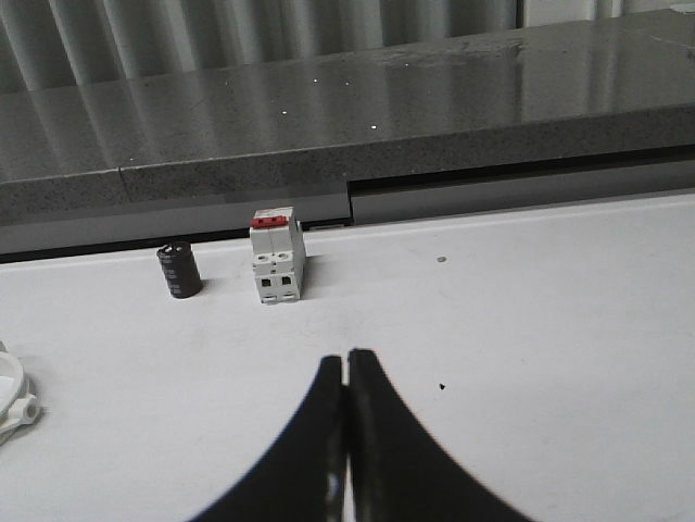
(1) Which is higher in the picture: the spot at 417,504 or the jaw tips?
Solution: the jaw tips
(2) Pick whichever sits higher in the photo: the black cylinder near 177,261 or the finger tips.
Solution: the black cylinder near 177,261
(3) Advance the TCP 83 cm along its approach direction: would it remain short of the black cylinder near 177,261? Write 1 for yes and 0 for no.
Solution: 0
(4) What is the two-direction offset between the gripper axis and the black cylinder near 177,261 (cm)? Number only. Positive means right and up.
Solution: -15.3, -10.7
